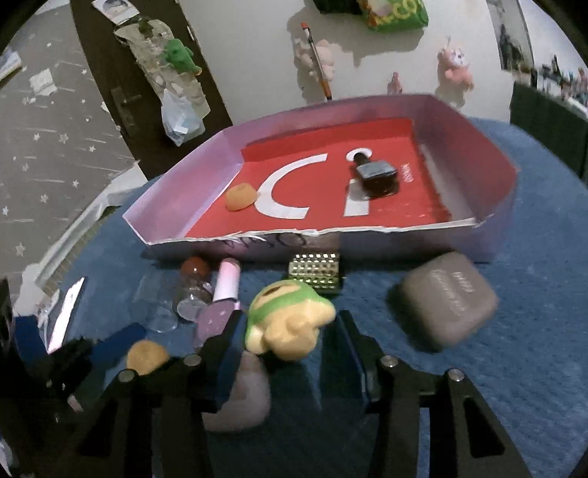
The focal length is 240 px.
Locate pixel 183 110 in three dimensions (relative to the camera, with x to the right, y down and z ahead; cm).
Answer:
(-50.9, -61.1, 89.4)

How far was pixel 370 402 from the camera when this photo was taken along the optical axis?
5.9 centimetres

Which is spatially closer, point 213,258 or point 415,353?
point 415,353

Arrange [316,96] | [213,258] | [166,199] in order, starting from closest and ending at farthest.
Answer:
[213,258], [166,199], [316,96]

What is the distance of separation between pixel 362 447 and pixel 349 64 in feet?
4.663

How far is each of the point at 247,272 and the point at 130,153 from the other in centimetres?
89.3

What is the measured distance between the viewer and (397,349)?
0.103 m

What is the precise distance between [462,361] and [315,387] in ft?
0.257

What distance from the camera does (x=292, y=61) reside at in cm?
105.5

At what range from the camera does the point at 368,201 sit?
0.644ft

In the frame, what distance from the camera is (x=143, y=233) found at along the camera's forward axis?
21.7cm

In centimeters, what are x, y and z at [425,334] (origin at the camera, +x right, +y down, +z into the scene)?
(6.6, 4.6, 9.7)

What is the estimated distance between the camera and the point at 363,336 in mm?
91

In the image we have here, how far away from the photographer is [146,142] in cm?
82.2

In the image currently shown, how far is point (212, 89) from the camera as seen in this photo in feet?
3.988

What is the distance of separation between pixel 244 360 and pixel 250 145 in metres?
0.322

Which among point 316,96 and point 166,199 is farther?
point 316,96
